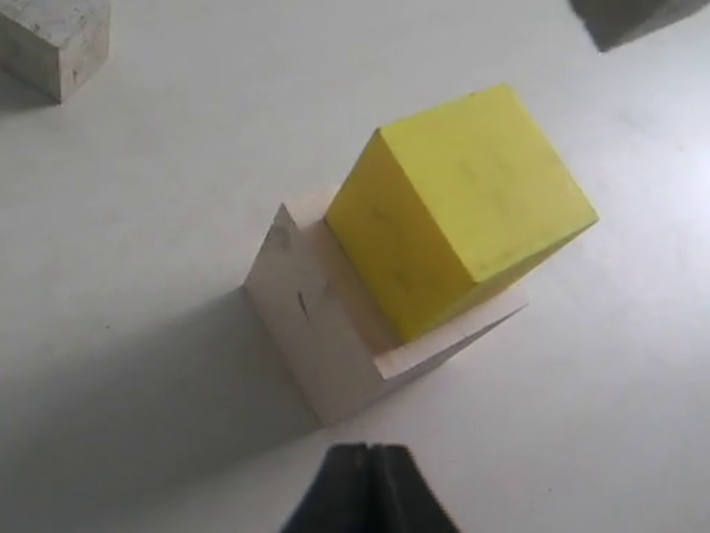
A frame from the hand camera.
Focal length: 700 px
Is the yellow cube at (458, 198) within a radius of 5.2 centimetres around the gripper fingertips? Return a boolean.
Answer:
False
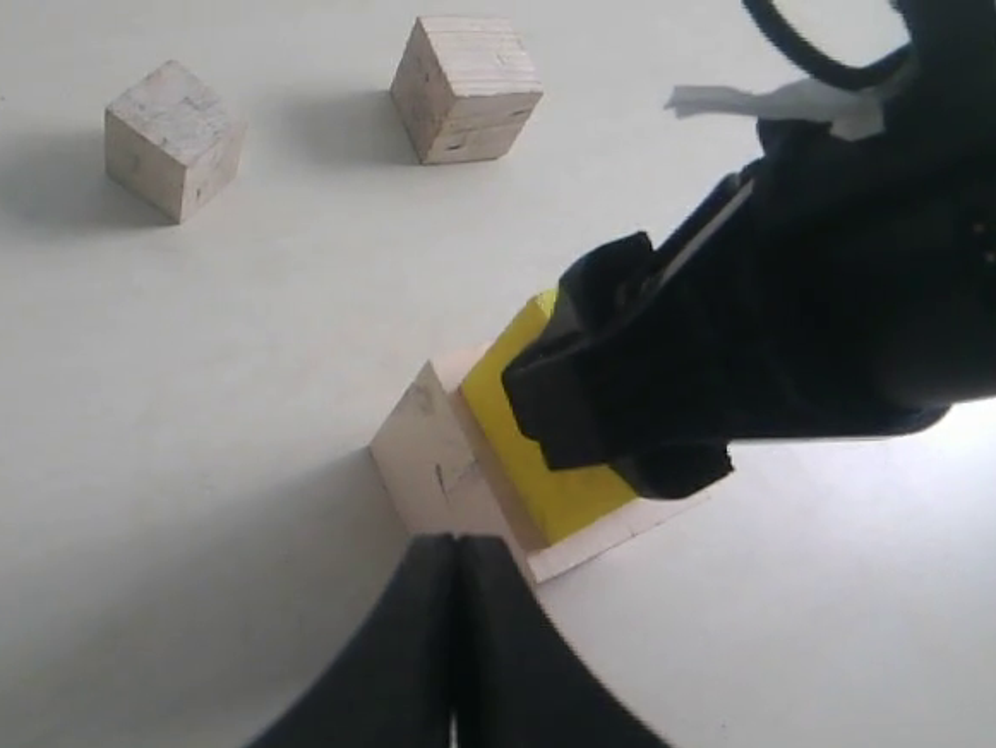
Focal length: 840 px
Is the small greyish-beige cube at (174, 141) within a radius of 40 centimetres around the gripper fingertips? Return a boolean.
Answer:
True
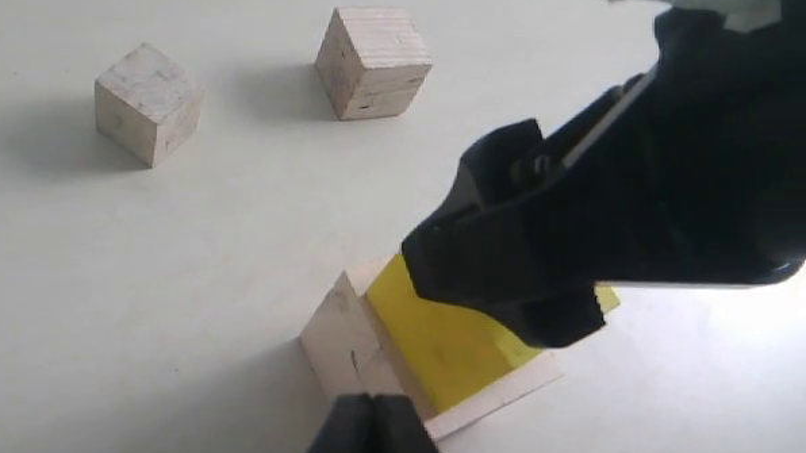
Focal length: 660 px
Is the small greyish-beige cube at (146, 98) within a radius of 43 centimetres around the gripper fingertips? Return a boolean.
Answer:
True
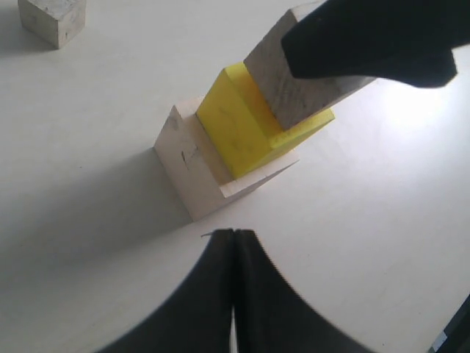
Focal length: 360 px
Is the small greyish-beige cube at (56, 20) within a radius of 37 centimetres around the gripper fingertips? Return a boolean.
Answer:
True
